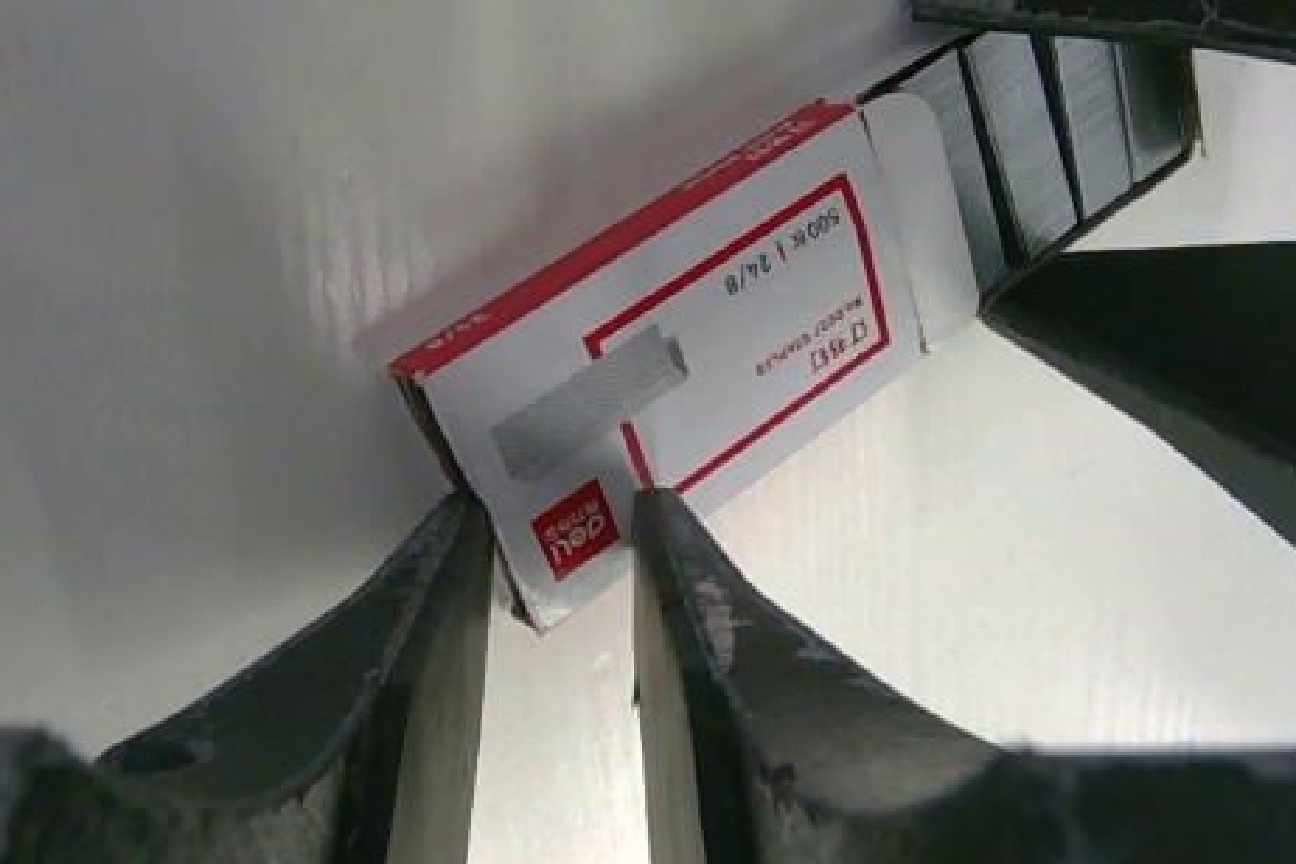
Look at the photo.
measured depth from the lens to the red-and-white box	147mm
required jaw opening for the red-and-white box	37mm
